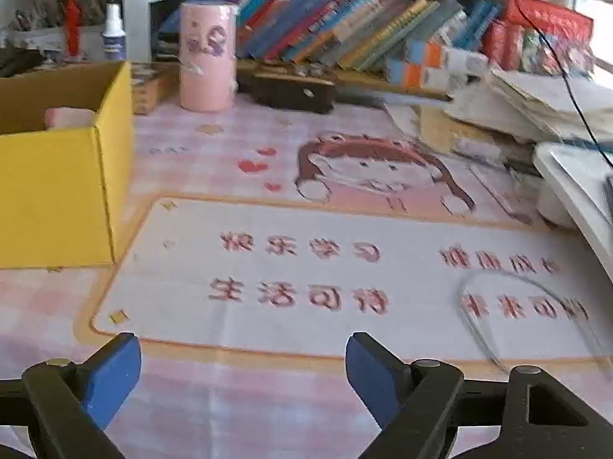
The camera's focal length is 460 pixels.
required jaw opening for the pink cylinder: 0.08 m
